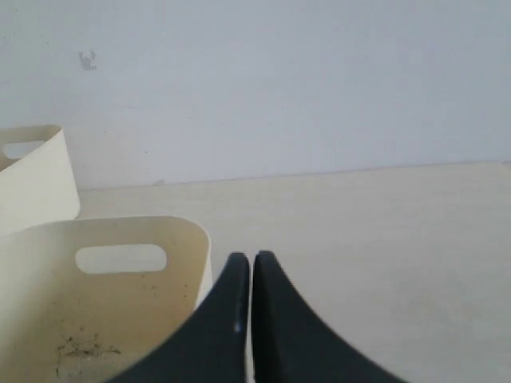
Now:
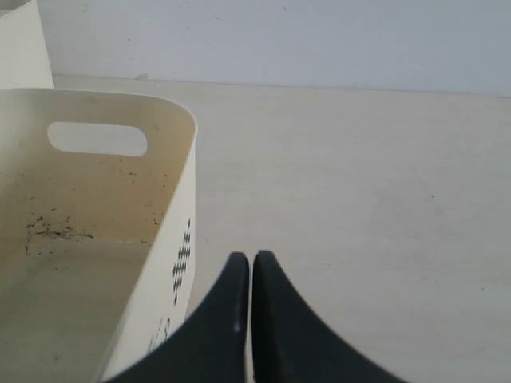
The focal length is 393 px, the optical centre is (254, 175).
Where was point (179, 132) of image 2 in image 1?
[194, 245]
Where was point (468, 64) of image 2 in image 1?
[462, 136]
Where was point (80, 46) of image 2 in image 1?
[102, 163]
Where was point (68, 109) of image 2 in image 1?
[94, 235]
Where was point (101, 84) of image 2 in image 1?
[121, 195]
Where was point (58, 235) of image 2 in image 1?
[87, 354]
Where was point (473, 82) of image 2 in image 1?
[471, 152]
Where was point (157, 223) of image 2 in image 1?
hidden
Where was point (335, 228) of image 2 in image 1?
[357, 318]
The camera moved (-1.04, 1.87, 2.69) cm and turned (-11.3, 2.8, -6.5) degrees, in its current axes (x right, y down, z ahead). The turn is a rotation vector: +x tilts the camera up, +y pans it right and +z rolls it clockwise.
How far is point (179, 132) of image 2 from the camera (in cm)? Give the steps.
Same point in image 1: (194, 245)
Lens distortion: small
Corrected for the turn = (194, 245) rotated by (11.3, -2.8, 6.5) degrees = (172, 159)
Shift in y = 159 - 132 = 27 px
Pixels from centre = 159 - 175 = -16 px
Depth = (focal length · move down - pixels from centre · move ahead) / shift = (393 · 1.87 - (-16) · 2.69) / 27 = (734.91 - (-43.04)) / 27 = 777.95 / 27 = 28.8 cm
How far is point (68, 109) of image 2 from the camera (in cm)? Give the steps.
Same point in image 1: (94, 235)
Lens distortion: small
Corrected for the turn = (94, 235) rotated by (11.3, -2.8, 6.5) degrees = (71, 138)
Shift in y = 138 - 109 = 29 px
Pixels from centre = 138 - 175 = -37 px
Depth = (focal length · move down - pixels from centre · move ahead) / shift = (393 · 1.87 - (-37) · 2.69) / 29 = (734.91 - (-99.53)) / 29 = 834.44 / 29 = 28.8 cm
